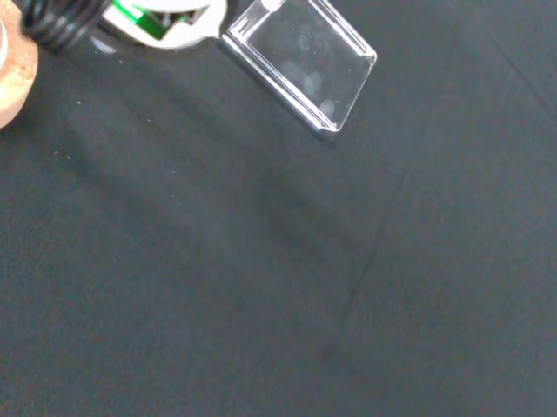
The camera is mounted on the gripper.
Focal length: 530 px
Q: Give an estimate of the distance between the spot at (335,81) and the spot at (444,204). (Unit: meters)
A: around 0.145 meters
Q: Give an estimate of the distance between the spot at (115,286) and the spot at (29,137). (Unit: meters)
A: around 0.090 meters
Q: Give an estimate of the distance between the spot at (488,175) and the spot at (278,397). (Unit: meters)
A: around 0.309 meters
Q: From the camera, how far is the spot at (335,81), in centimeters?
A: around 42.1 centimeters
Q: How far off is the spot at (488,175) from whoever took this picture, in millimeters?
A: around 511 millimeters
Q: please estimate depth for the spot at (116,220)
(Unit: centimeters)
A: around 29.6 centimeters
